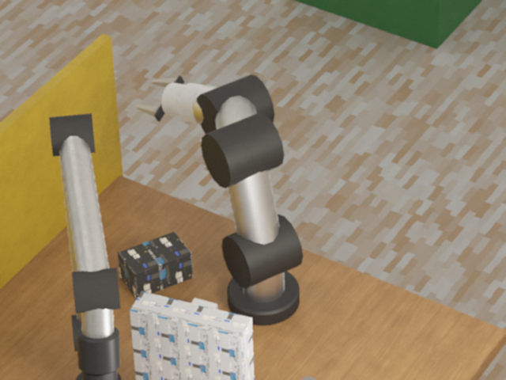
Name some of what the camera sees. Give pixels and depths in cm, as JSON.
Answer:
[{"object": "box", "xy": [155, 264], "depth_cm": 379.3}]

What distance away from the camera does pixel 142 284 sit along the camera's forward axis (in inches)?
149.62

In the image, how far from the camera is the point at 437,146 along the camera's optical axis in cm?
528.7

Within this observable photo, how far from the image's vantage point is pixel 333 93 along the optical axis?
5.468m

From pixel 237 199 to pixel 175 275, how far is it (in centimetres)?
27.0

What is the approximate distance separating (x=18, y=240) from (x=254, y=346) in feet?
1.659

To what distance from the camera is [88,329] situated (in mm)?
3109

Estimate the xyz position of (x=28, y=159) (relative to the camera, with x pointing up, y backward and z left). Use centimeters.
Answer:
(5.7, -378.0, 42.0)

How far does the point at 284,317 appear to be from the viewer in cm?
375.2

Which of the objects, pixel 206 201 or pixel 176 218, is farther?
pixel 206 201

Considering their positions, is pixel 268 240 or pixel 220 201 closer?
pixel 268 240

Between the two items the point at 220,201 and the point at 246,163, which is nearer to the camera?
the point at 246,163

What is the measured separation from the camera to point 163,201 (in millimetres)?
4032

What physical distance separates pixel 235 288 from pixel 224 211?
4.370ft

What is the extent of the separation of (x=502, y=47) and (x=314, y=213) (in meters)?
0.872

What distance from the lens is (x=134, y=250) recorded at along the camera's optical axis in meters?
3.825

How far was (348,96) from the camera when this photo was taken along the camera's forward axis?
545.6 cm

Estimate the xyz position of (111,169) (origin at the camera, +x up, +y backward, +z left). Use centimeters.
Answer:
(4.1, -406.4, 28.4)
